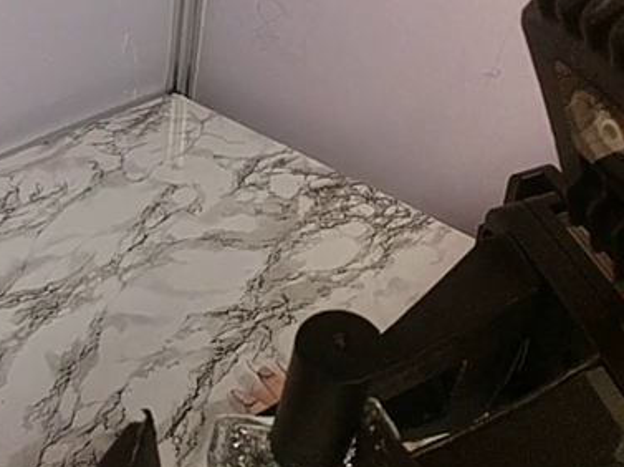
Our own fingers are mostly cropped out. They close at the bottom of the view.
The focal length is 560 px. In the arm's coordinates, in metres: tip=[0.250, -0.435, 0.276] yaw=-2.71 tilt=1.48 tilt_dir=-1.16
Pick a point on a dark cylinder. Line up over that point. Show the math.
Dark cylinder: pixel (330, 370)
Going straight down, the gripper lands at: (255, 447)
Offset right in the image ~ 0.008 m
Offset up in the image ~ 0.001 m
Image right, in the arm's axes = (cos(yaw), sin(yaw)) = (cos(-2.71), sin(-2.71)) = (-0.908, -0.418)
Image up, in the arm's axes = (-sin(yaw), cos(yaw)) = (0.418, -0.908)
Move = offset right * image right + offset up * image up = 0.008 * (-0.908, -0.418) + 0.001 * (0.418, -0.908) = (-0.007, -0.004) m
Goal = tip + move = (0.250, -0.435) + (-0.007, -0.004) = (0.243, -0.439) m
Distance to move = sqrt((-0.007)**2 + (-0.004)**2) = 0.008 m
Lined up before moving (within 0.02 m)? 0.008 < 0.02, so yes
